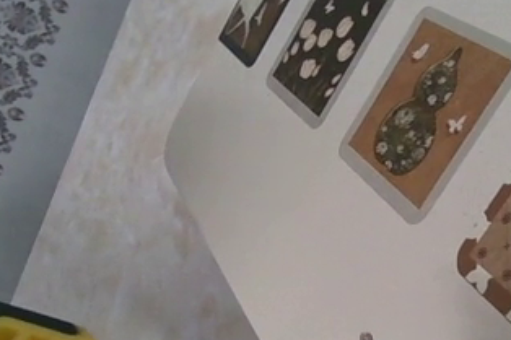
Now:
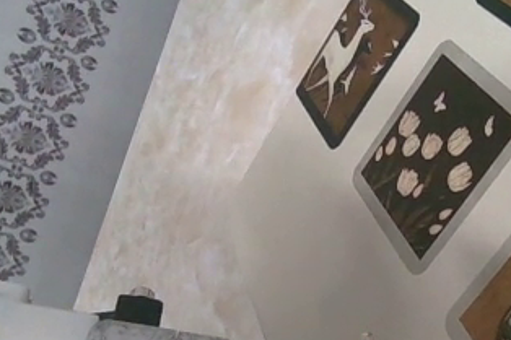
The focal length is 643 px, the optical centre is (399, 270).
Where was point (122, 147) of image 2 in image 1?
[69, 141]
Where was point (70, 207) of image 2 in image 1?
[16, 198]
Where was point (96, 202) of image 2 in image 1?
[42, 194]
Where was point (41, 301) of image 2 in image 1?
out of view
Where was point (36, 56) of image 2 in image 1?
out of view
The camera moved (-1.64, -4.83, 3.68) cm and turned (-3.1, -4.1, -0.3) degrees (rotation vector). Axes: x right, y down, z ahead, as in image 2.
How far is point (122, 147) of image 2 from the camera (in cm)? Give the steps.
Same point in image 1: (69, 141)
Lens distortion: small
Corrected for the turn = (69, 141) rotated by (3.1, 4.1, 0.3) degrees = (122, 108)
Shift in y = 108 − 147 = -39 px
Pixels from centre = 108 − 270 = -162 px
Depth = (focal length × move down − pixels from centre × move ahead) ÷ shift = (643 × (-4.83) − (-162) × 3.68) ÷ (-39) = (-3105.69 − (-596.16)) ÷ (-39) = -2509.53 ÷ (-39) = 64.3 cm
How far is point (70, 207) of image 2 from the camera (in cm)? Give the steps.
Same point in image 1: (16, 198)
Lens distortion: small
Corrected for the turn = (16, 198) rotated by (3.1, 4.1, 0.3) degrees = (74, 164)
Shift in y = 164 − 207 = -43 px
Pixels from centre = 164 − 270 = -106 px
Depth = (focal length × move down − pixels from centre × move ahead) ÷ shift = (643 × (-4.83) − (-106) × 3.68) ÷ (-43) = (-3105.69 − (-390.08)) ÷ (-43) = -2715.61 ÷ (-43) = 63.2 cm
